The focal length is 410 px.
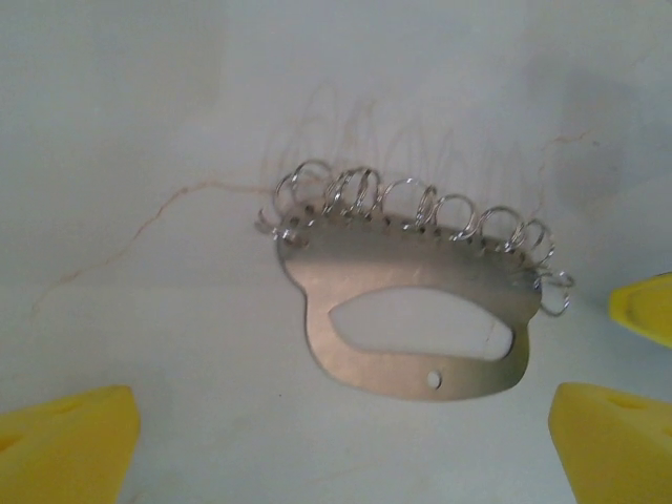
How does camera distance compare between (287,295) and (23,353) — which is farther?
(287,295)

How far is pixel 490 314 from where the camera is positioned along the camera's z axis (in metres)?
0.210

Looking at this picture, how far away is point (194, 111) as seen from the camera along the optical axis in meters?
0.171

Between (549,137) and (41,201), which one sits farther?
(549,137)

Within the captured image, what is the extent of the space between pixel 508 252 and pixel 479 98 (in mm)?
103

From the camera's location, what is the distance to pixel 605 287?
10.22 inches

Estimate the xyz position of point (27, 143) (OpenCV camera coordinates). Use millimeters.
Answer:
(-106, -37, 140)

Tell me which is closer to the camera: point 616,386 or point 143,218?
point 143,218

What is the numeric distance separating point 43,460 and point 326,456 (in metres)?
0.105

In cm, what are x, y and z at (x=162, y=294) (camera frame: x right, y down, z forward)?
(-6.1, 1.5, 14.5)

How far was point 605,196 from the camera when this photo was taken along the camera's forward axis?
0.955ft

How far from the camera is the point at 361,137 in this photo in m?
0.207

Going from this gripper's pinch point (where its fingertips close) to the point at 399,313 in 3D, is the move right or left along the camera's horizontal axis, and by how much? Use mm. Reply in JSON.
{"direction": "right", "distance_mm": 27}

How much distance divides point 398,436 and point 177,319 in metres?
0.099

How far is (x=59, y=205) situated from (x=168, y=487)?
9.9cm

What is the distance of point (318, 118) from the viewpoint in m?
0.199

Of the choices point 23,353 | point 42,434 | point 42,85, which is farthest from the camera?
point 42,85

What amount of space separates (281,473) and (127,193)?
0.114 metres

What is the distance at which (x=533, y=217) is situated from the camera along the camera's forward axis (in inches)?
9.77

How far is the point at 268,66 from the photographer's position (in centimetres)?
19.4

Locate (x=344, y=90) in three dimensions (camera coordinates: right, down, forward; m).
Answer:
(0.004, -0.082, 0.211)

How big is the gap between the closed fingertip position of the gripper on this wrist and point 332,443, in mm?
72

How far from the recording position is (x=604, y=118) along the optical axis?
324 mm

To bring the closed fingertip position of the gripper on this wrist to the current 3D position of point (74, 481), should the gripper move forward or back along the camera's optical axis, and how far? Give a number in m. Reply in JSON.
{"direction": "back", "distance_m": 0.020}

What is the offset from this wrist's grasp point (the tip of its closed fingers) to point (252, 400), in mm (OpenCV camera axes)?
(-32, 19, 54)

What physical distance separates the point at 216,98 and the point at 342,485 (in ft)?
0.539

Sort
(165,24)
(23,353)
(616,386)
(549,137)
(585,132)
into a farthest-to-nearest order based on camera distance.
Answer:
(585,132), (549,137), (616,386), (165,24), (23,353)
